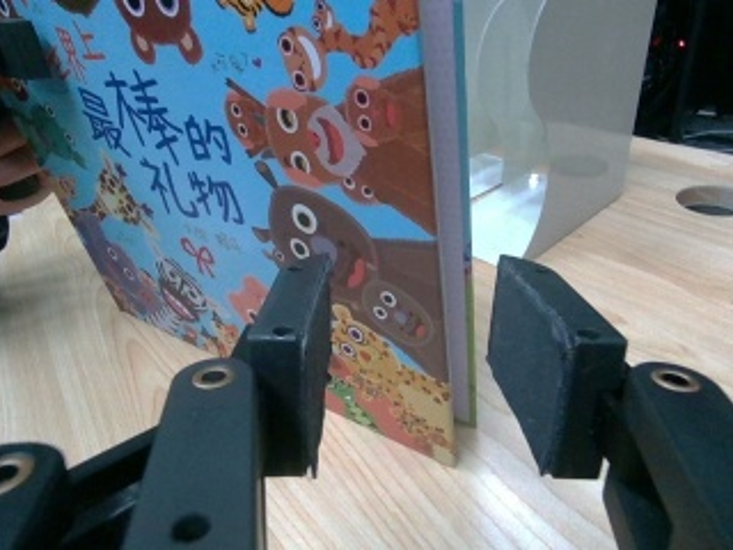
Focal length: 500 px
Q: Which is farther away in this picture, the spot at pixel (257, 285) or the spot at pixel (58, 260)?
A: The spot at pixel (58, 260).
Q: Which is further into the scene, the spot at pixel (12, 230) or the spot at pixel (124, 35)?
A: The spot at pixel (12, 230).
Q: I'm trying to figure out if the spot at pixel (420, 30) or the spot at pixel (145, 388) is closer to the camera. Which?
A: The spot at pixel (420, 30).
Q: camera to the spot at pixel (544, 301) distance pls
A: 85 mm.
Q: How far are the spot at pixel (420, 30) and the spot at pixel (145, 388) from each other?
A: 257 mm.
